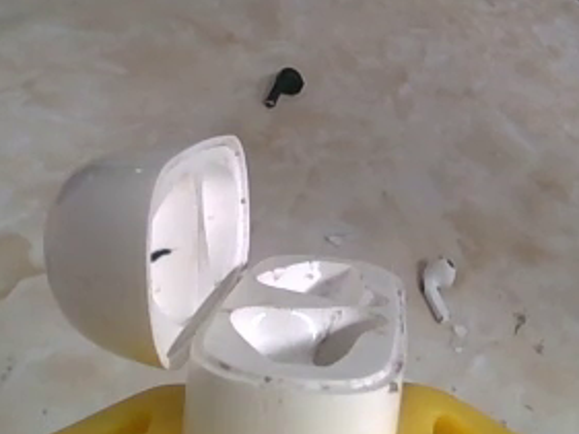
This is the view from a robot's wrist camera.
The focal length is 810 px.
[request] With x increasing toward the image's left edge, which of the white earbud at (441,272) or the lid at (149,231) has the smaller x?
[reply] the white earbud
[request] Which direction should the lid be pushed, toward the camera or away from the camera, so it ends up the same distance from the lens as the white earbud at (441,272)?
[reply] away from the camera
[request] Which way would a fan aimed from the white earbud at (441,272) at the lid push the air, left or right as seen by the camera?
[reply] left
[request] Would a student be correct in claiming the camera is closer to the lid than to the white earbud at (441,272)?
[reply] yes
